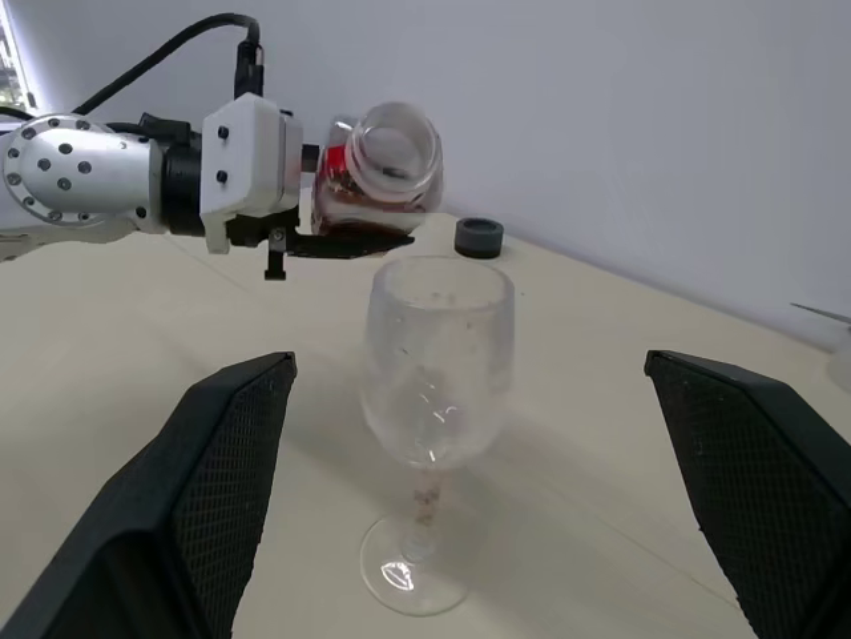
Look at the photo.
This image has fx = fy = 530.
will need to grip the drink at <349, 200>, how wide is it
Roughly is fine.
Looks like 2 inches.
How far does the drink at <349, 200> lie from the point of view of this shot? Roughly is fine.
I'd say 10 inches.
